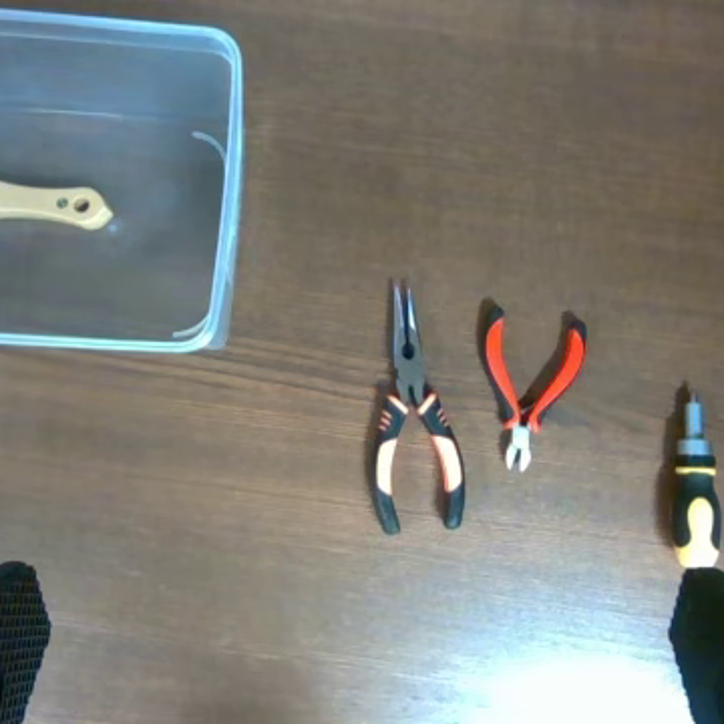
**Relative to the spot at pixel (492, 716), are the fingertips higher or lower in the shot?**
Higher

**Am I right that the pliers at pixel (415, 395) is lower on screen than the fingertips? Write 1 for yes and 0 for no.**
0

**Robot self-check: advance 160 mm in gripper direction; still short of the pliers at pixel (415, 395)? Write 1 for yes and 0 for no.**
1

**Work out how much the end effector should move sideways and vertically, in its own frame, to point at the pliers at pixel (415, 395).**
Right: 3.6 cm / down: 13.4 cm

